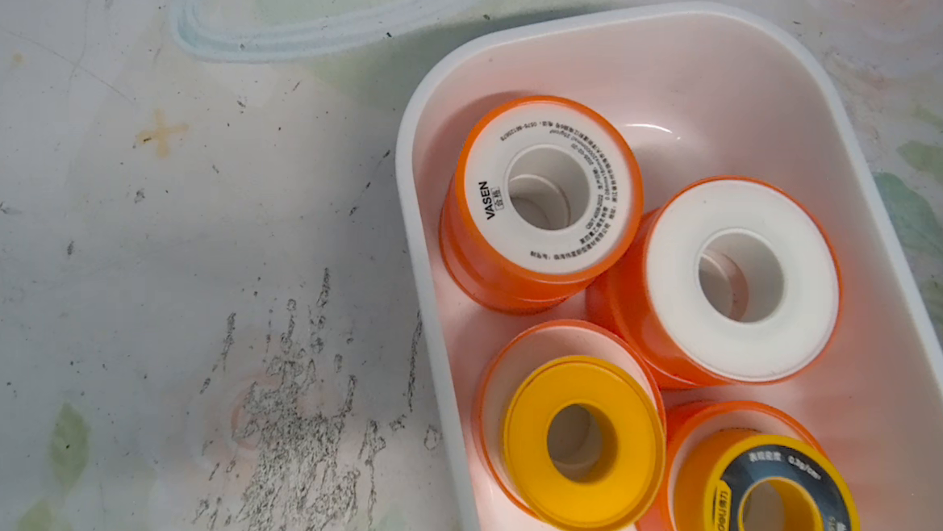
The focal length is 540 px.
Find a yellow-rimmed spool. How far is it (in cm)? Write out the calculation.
Position in the image: (584, 422)
Endpoints: (502, 445), (664, 445)
Size in pixels = 664 − 502 = 162 px
Actual size ≈ 5.8 cm
Depth = focal length × actual size ÷ size in pixels = 540 × 5.8 ÷ 162 = 19.3 cm
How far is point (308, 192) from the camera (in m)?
0.254
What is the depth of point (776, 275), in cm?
19.6
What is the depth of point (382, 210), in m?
0.253
